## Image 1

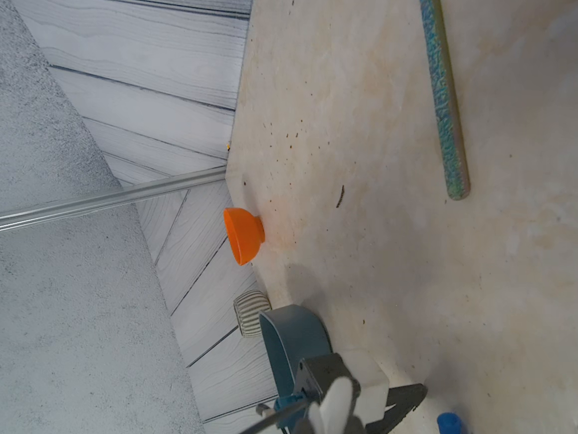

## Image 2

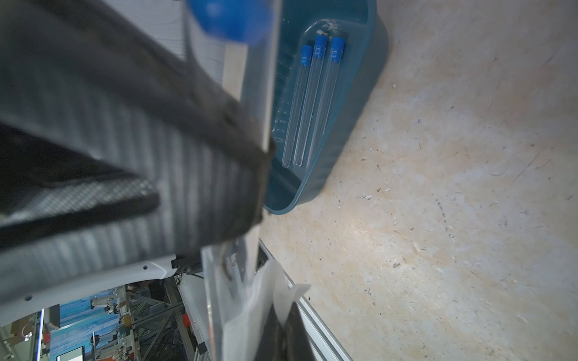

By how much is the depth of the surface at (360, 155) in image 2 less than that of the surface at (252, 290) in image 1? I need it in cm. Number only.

53.2

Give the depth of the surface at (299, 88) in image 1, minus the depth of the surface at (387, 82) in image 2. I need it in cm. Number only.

14.1

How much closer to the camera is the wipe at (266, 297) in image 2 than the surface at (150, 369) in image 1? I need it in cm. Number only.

70.0

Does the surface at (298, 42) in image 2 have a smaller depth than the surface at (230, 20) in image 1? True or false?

true

